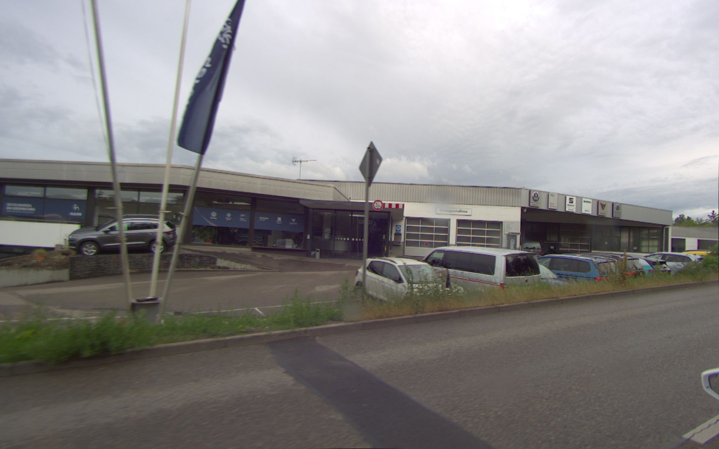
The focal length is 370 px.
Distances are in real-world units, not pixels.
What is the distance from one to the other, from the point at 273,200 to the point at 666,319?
24724 mm

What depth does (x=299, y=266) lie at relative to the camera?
757 inches

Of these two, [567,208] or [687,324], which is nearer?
[687,324]

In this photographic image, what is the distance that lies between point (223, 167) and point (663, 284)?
766 inches

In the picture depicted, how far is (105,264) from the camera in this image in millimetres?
16652

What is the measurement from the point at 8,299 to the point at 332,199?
46.6 feet

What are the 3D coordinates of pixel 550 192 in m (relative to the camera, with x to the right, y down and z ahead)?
(15.12, -2.72, 29.66)

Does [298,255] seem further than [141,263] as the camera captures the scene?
Yes

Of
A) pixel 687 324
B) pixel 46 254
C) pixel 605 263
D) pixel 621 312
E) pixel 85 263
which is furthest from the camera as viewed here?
pixel 46 254

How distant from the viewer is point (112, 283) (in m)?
13.8

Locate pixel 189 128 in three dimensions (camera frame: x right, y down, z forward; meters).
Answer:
(-2.97, -1.63, 6.36)

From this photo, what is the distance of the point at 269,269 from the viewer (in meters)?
18.0

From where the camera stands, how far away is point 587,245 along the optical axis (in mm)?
37404

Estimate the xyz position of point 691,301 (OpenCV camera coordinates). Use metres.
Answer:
(7.30, 1.59, 8.17)

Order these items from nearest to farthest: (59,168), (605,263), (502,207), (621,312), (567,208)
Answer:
(621,312) → (605,263) → (59,168) → (502,207) → (567,208)

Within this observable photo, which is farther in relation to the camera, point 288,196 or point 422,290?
point 288,196

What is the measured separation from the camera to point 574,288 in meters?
8.78

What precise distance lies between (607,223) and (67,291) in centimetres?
4254

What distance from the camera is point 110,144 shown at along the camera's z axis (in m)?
6.09

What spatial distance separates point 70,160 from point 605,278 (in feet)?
82.0

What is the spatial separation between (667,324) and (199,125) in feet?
28.2

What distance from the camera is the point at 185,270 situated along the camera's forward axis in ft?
54.8

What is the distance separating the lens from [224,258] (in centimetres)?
1887
